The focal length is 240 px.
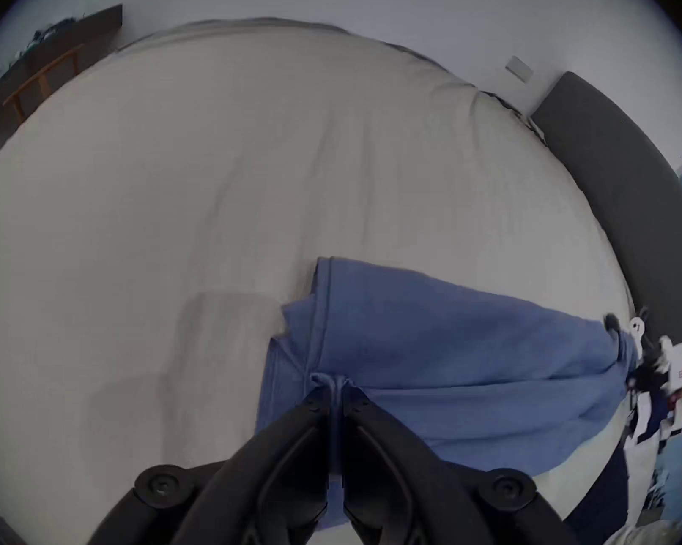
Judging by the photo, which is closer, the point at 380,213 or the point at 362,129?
the point at 380,213

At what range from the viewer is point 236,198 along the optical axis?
14.5cm

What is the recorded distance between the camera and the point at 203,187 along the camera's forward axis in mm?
142

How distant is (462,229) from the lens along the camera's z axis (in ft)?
0.649

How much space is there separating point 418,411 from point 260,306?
0.113 m

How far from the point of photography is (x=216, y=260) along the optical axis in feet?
0.404

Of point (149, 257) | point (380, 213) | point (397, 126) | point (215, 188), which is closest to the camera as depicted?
point (149, 257)

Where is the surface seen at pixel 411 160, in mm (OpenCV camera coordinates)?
(73, -116, 225)

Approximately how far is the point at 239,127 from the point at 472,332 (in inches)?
9.89

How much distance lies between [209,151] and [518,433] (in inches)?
13.22

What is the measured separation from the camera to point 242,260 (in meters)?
0.128

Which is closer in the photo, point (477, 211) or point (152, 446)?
point (152, 446)

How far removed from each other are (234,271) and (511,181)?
16.00 inches

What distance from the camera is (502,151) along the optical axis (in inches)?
14.68

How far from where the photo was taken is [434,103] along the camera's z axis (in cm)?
36.6

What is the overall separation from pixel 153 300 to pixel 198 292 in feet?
0.089

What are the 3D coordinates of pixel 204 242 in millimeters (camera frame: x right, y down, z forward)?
(-79, -19, 125)

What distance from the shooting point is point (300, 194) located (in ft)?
0.529

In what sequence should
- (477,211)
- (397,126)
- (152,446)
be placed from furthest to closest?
(397,126)
(477,211)
(152,446)

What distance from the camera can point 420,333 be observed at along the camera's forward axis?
0.131m

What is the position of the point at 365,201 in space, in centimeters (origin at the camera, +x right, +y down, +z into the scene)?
(1.8, -5.4, 17.5)

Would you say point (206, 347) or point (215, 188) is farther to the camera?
point (215, 188)

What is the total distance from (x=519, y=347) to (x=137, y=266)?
0.276 meters
